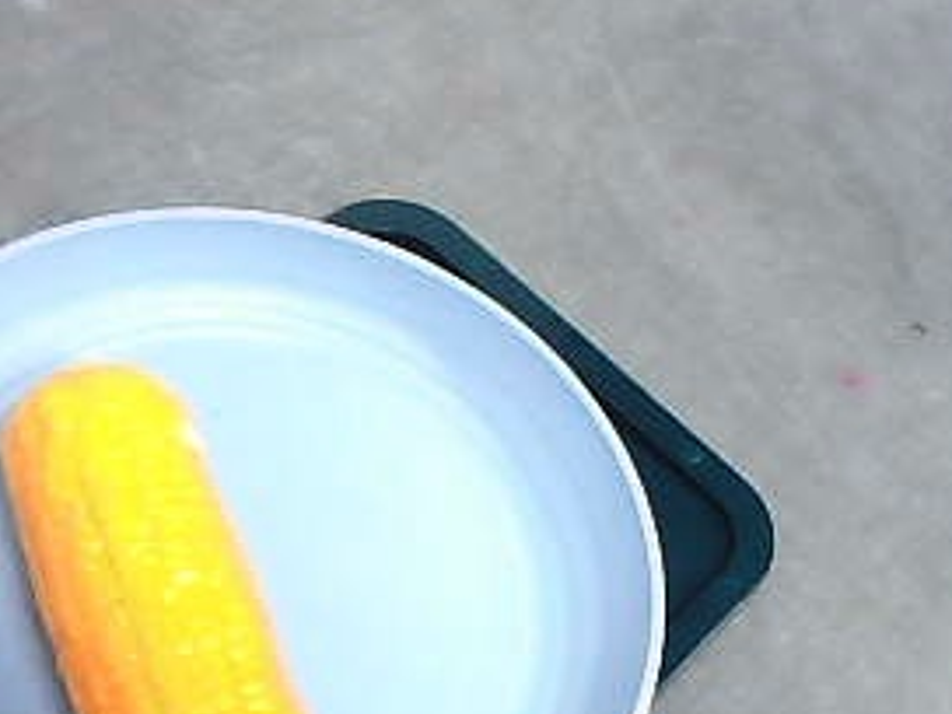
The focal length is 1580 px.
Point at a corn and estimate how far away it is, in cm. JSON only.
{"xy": [159, 628], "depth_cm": 34.4}
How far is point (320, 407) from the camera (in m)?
0.430
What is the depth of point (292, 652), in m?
0.394
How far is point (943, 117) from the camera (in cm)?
57.9
